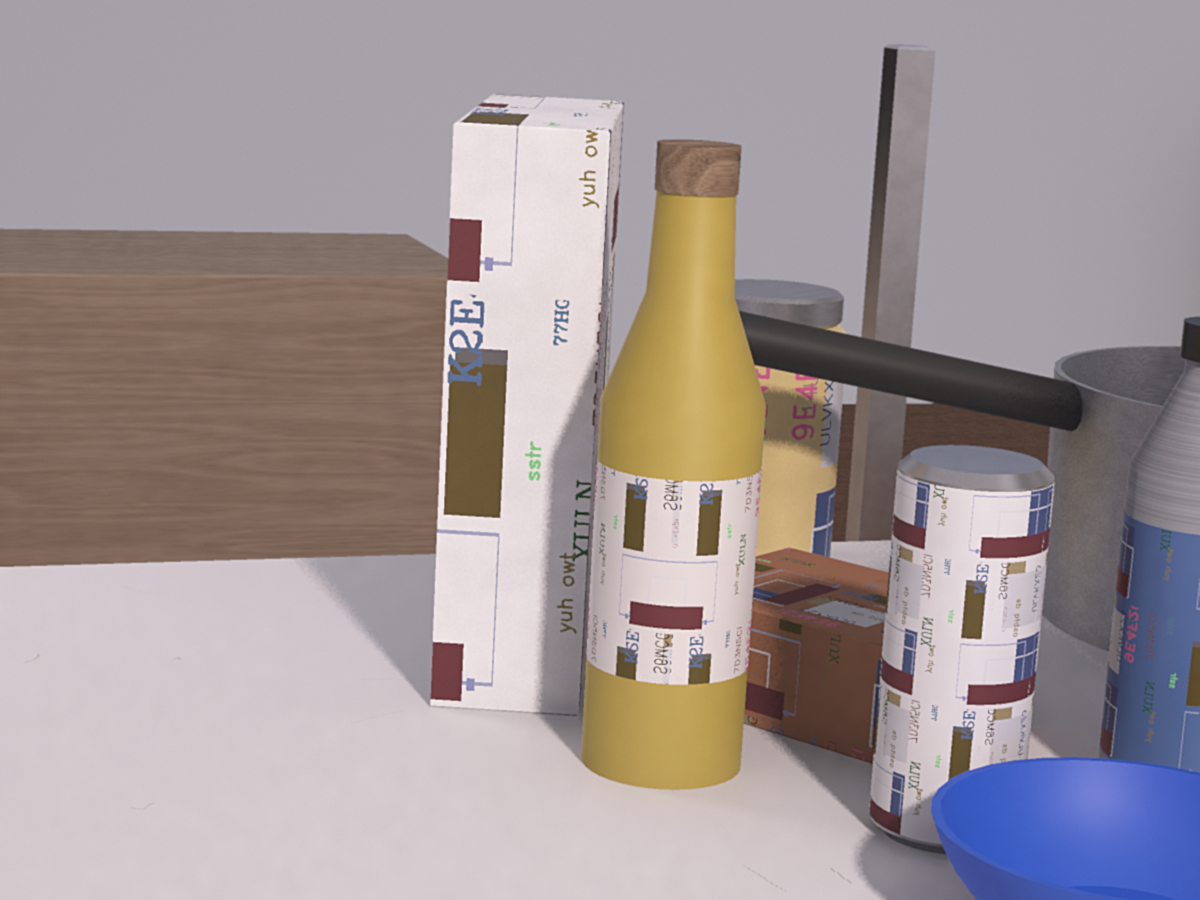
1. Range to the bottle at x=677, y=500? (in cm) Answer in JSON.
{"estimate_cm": 83.9}
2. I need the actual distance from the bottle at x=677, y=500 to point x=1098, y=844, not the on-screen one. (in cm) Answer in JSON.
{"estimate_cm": 18.5}
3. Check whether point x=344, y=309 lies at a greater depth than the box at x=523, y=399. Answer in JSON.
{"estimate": true}
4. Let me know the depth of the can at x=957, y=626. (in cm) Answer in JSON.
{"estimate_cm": 79.4}
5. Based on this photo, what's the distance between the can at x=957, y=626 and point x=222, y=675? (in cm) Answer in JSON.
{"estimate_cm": 32.2}
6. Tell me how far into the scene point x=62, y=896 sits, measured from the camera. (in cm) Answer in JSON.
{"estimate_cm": 74.1}
